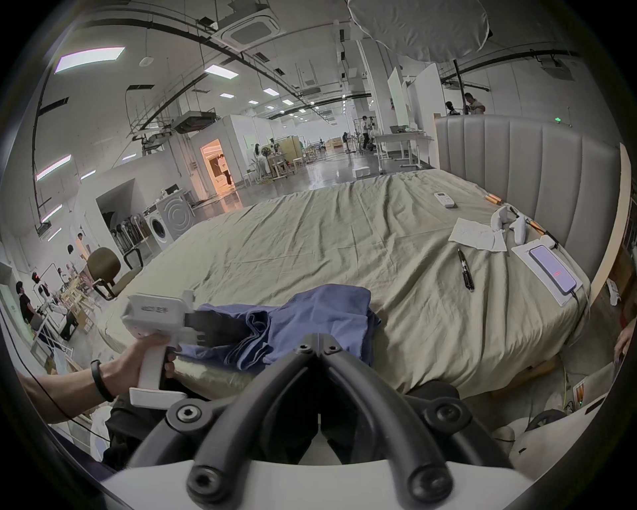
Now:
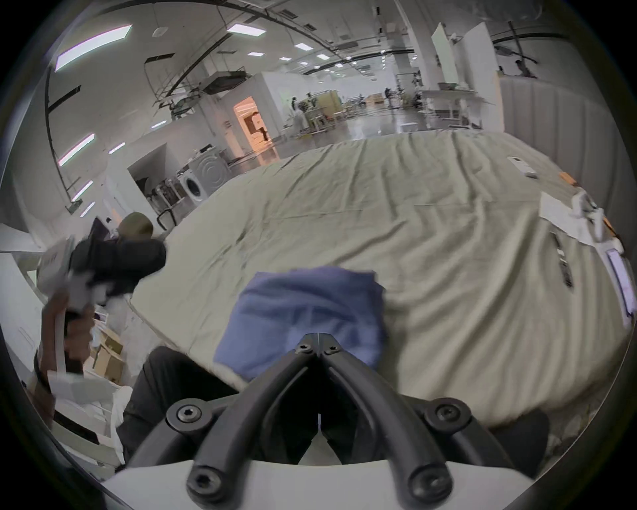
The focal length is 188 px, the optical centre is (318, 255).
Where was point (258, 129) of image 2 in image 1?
[222, 172]
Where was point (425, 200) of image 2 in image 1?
[347, 243]
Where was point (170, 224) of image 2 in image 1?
[136, 264]
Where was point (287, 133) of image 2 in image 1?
[250, 178]
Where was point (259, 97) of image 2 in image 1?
[226, 140]
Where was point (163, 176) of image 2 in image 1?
[128, 213]
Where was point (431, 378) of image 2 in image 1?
hidden
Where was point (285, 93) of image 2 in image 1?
[250, 138]
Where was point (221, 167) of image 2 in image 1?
[186, 210]
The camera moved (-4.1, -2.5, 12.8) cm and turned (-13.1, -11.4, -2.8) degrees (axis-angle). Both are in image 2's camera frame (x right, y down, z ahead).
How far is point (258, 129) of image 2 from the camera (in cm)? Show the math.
In image 1: (222, 172)
Lens distortion: too large to triangulate
Estimated depth ≈ 612.0 cm
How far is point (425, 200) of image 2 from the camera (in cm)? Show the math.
In image 1: (347, 243)
Lens distortion: too large to triangulate
Estimated depth ≈ 34.8 cm
